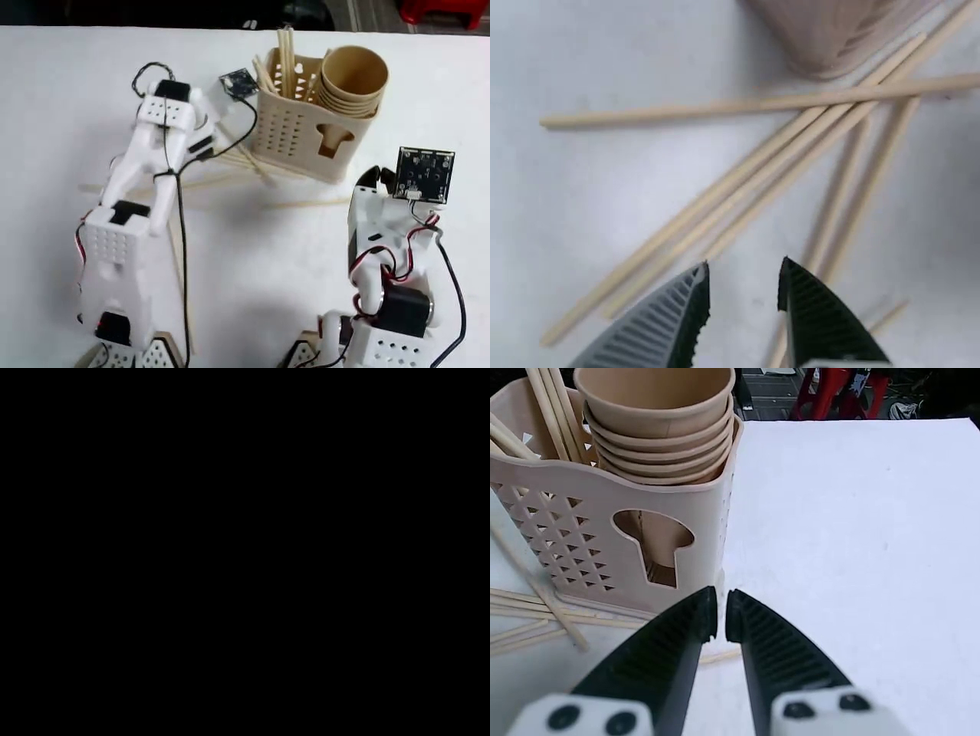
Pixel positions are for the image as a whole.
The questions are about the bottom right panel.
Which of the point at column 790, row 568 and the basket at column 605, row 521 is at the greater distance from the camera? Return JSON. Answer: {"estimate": "point at column 790, row 568"}
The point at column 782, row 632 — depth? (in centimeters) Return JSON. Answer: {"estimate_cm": 11.3}
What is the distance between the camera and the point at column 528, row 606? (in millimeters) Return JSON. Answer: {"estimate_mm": 295}
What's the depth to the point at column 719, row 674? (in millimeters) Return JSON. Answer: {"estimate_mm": 273}
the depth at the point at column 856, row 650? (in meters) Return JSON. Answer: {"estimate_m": 0.291}
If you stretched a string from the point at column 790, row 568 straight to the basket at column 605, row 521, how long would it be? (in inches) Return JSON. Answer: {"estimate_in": 7.5}
